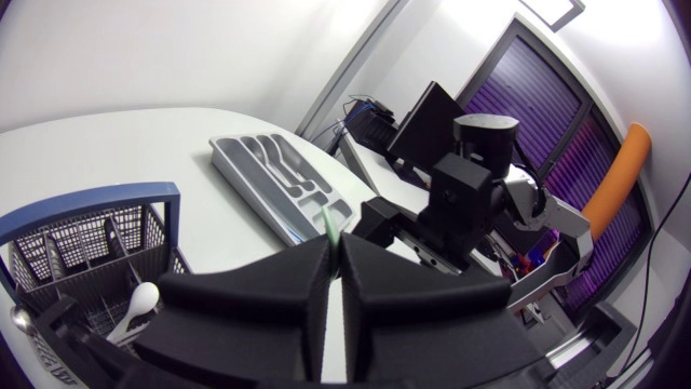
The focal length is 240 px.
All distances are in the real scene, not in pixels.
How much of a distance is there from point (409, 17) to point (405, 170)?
1190mm

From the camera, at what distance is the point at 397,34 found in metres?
1.625

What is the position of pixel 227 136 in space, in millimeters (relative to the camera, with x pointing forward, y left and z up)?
(566, 270, 99)

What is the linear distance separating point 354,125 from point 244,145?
0.935 metres

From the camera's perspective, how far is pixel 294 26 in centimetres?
79.6

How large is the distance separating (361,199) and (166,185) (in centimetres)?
74.1

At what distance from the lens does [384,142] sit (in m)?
1.466

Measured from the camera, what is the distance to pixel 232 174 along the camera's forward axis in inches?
20.16

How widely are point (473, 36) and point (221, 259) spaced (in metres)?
2.398

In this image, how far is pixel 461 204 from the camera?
6.53 inches

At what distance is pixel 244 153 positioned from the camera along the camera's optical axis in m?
0.583

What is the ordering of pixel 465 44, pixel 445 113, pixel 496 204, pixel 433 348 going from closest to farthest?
pixel 433 348 → pixel 496 204 → pixel 445 113 → pixel 465 44

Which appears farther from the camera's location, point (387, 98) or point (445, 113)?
point (387, 98)

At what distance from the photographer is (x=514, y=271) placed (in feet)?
4.714

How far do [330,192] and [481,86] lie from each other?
195.2 centimetres

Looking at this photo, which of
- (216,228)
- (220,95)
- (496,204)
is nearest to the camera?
(496,204)

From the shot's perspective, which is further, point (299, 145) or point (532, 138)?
point (532, 138)

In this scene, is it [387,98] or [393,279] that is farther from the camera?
[387,98]

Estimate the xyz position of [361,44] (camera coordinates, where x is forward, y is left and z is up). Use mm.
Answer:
(836, -99, 502)

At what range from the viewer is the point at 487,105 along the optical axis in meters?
1.868

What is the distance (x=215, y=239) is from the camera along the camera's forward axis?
39.8 cm

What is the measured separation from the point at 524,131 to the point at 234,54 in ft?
7.788

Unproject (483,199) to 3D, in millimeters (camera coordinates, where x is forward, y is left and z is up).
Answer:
(159, -111, -17)
